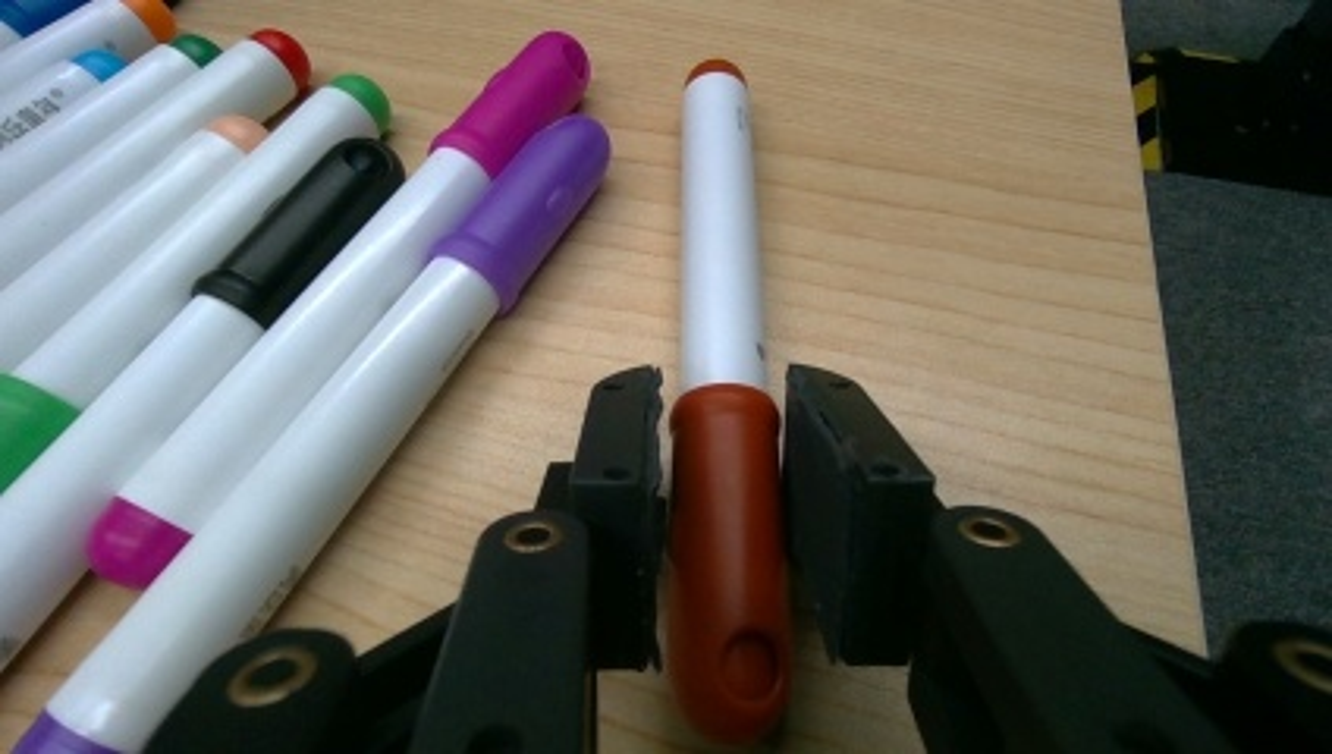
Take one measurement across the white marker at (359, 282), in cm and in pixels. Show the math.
True size: about 13.1 cm
Edges: (103, 573), (574, 41)
Size in the image = sqrt((574 - 103)^2 + (573 - 41)^2) = 711 px
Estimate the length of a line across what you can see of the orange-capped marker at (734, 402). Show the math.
True size: about 1.3 cm
Edges: (676, 402), (774, 402)
Size in the image = 774 - 676 = 98 px
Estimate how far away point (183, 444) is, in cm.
10.0
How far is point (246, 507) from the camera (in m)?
0.097
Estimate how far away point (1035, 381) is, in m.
0.126
